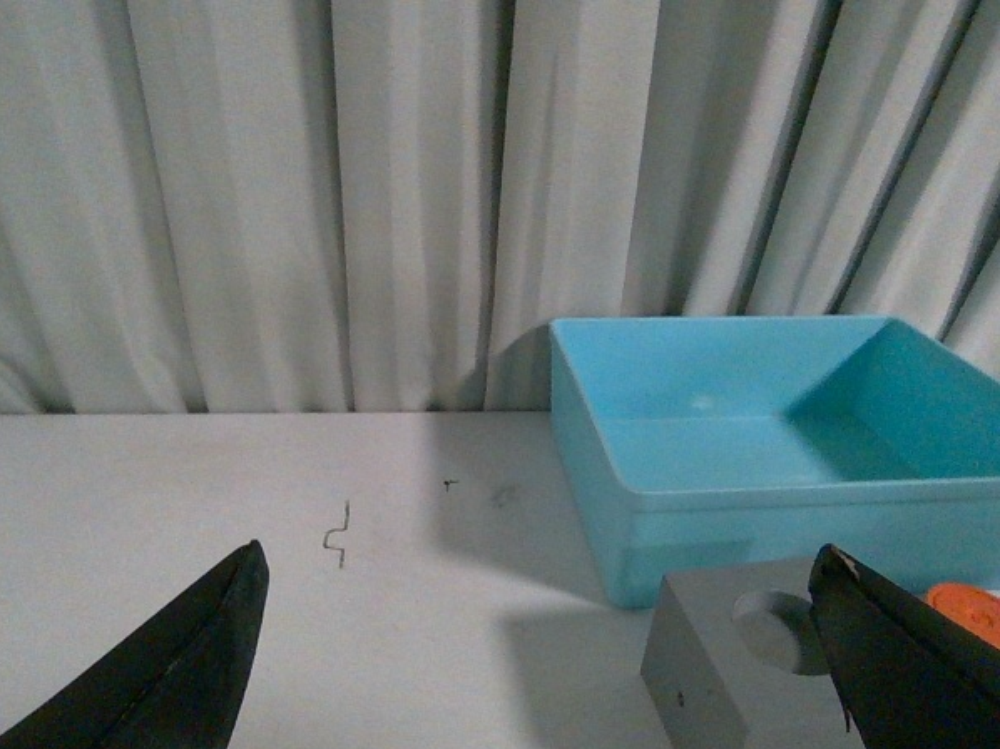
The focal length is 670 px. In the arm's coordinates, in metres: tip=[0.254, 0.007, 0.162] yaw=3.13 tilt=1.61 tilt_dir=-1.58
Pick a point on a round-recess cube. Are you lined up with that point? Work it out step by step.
Round-recess cube: pixel (750, 701)
Spot straight below the gripper: below the image
Gap right in the image ≈ 0.119 m
Gap up in the image ≈ 0.111 m
Image right, in the arm's axes = (cos(yaw), sin(yaw)) = (cos(3.13), sin(3.13)) = (-1.000, 0.012)
Image up, in the arm's axes = (-sin(yaw), cos(yaw)) = (-0.012, -1.000)
Move = gap right × image right + gap up × image up = 0.119 × (-1.000, 0.012) + 0.111 × (-0.012, -1.000) = (-0.120, -0.110) m
Target = tip + move = (0.254, 0.007) + (-0.120, -0.110) = (0.134, -0.103) m
Length of the move = √((-0.120)² + (-0.110)²) = 0.163 m
Lined up (within 0.02 m)? 0.163 ≥ 0.02, so no
